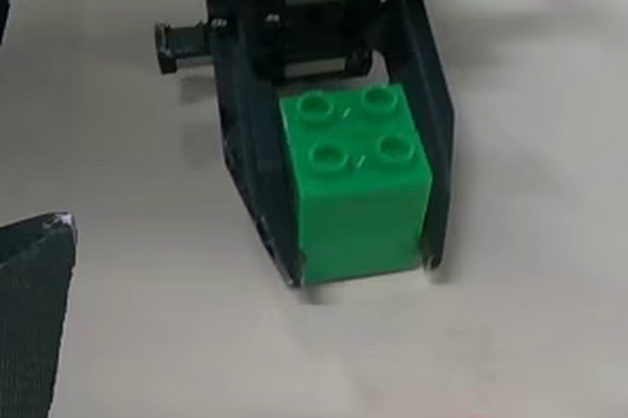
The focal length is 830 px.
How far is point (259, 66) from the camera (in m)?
0.226
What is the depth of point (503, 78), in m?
0.256
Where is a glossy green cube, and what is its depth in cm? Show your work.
Pixel: (362, 173)
Endpoints: (349, 89), (374, 271)
Size in pixels = √((374 - 349)² + (271 - 89)²) = 184 px
True size ≈ 4.6 cm
Distance from the camera = focal length × true size / size in pixels = 830 × 4.6 / 184 = 20.7 cm
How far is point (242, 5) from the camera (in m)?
0.218
